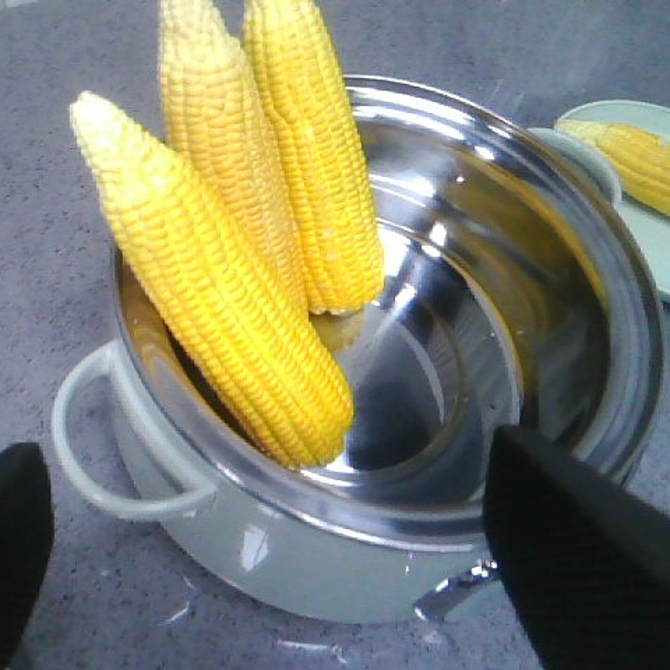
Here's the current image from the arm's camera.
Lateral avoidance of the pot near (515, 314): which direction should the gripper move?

Left

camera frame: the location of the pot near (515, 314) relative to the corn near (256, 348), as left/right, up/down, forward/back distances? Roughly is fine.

Right 136 mm, up 12 mm, forward 94 mm

